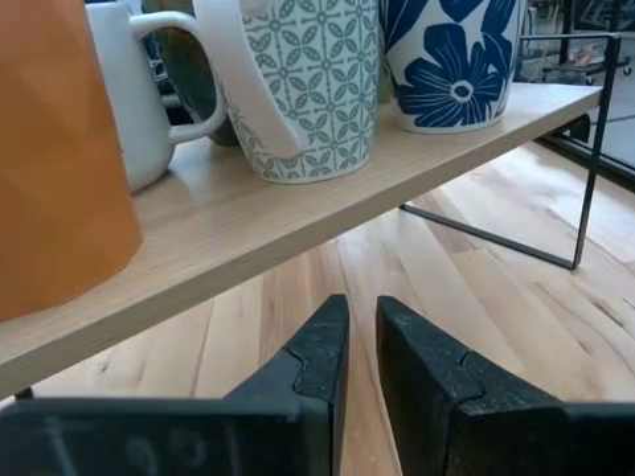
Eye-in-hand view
Point (48,83) closer than 5 cm to the lens? Write 1 for yes and 0 for no.

0

Depth reading at point (417,247)? Roughly is fine.

43 cm

Does the camera see point (154,269) at a greater distance than point (236,224)? Write 1 for yes and 0 for no.

0

